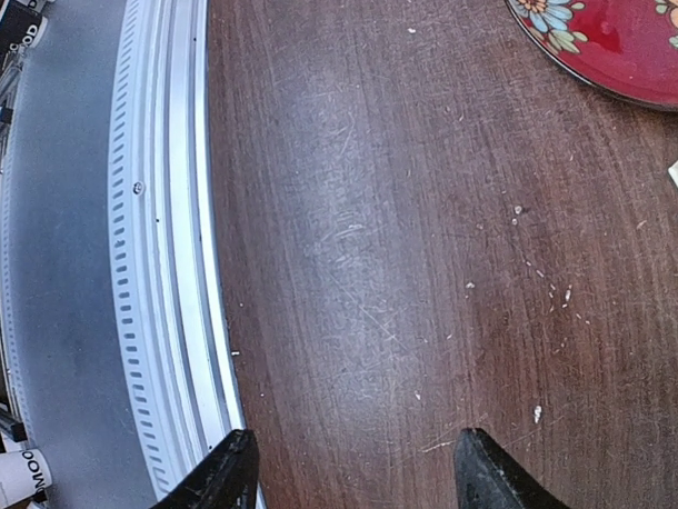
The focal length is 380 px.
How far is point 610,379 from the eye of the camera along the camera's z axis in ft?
0.48

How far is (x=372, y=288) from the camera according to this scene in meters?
0.20

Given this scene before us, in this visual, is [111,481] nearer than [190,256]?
No

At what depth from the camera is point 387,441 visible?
0.19 meters

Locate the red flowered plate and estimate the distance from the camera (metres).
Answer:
(611, 36), 0.139 metres

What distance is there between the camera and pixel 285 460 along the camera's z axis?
8.59 inches

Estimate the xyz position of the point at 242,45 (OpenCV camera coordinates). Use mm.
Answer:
(-72, -154, 243)

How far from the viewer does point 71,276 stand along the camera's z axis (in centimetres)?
32.3

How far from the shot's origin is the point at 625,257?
146 mm

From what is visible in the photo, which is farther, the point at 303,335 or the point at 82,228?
the point at 82,228

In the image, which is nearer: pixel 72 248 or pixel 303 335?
pixel 303 335

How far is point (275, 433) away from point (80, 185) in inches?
12.16

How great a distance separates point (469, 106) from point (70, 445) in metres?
0.53

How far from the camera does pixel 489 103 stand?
175mm

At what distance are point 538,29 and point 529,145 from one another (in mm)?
62

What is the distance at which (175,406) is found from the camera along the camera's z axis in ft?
0.84

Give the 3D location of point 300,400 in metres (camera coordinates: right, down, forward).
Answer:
(-0.023, 0.088, 0.214)

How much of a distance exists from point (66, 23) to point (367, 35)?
0.53m
